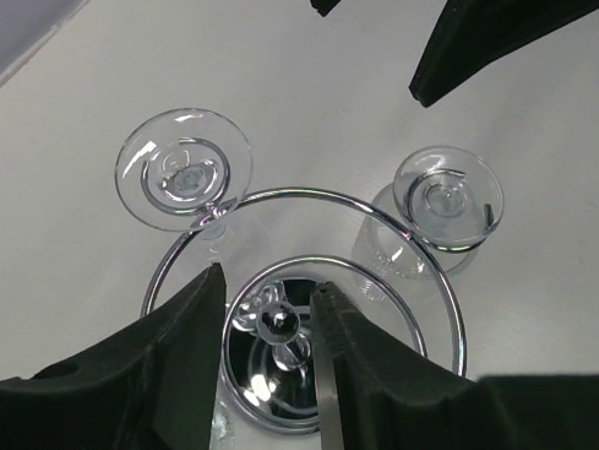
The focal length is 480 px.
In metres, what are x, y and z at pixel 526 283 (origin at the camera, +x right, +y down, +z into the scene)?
(0.215, 0.056, 0.460)

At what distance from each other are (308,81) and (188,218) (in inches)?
13.88

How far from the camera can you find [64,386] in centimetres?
6.8

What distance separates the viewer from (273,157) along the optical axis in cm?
51.2

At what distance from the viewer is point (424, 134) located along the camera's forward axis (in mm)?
517

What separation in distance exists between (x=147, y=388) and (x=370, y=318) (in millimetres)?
395

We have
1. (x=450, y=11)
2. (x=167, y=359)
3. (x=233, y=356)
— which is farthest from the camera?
(x=233, y=356)

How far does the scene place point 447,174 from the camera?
250 mm

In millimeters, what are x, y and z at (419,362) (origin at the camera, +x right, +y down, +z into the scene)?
(21, 24, 83)

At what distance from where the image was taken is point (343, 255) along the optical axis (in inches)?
18.59

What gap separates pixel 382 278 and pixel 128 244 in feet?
0.98

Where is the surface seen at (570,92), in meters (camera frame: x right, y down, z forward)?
(0.295, -0.144, 0.530)

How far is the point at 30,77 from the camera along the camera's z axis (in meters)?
0.56

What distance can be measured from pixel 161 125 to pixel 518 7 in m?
0.17

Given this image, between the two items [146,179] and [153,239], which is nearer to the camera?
[146,179]

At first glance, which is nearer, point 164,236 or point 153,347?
point 153,347

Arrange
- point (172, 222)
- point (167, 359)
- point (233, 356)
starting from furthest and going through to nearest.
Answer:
1. point (233, 356)
2. point (172, 222)
3. point (167, 359)

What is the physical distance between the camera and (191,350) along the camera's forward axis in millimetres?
102

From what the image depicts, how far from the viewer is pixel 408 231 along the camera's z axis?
0.24 meters

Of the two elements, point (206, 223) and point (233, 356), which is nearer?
point (206, 223)

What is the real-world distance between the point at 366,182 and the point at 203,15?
29.2 cm

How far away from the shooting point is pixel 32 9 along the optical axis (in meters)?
0.55

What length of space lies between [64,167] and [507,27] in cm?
47.5
